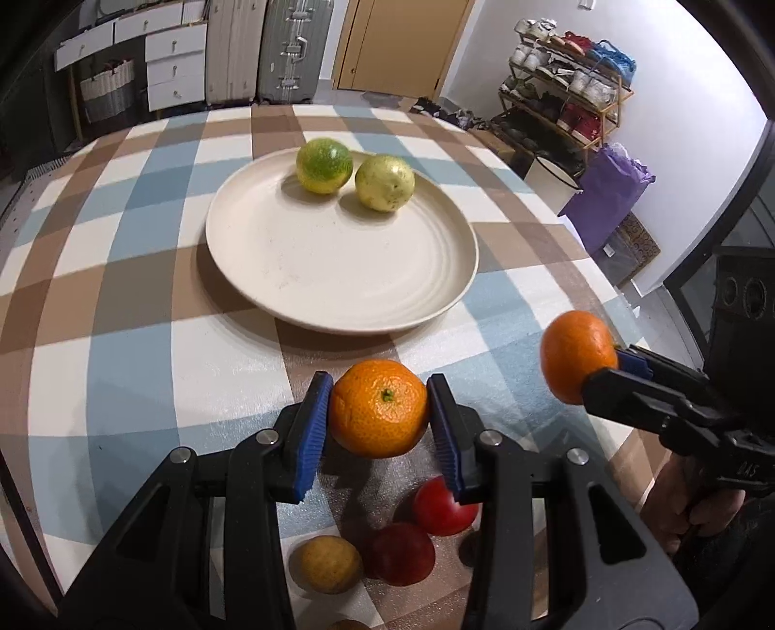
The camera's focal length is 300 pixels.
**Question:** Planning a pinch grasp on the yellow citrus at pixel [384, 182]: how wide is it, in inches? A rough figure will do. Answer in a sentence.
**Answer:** To grasp the yellow citrus at pixel [384, 182], the gripper must open about 2 inches.

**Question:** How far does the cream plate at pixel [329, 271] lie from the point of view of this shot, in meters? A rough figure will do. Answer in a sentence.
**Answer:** From the lens, the cream plate at pixel [329, 271] is about 0.21 meters away.

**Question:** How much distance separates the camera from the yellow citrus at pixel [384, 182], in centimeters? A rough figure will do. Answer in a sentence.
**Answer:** Looking through the camera, the yellow citrus at pixel [384, 182] is about 24 centimeters away.

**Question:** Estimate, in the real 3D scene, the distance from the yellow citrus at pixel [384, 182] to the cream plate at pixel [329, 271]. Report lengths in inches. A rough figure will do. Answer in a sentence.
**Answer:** A string stretched from the yellow citrus at pixel [384, 182] to the cream plate at pixel [329, 271] would measure 4 inches.

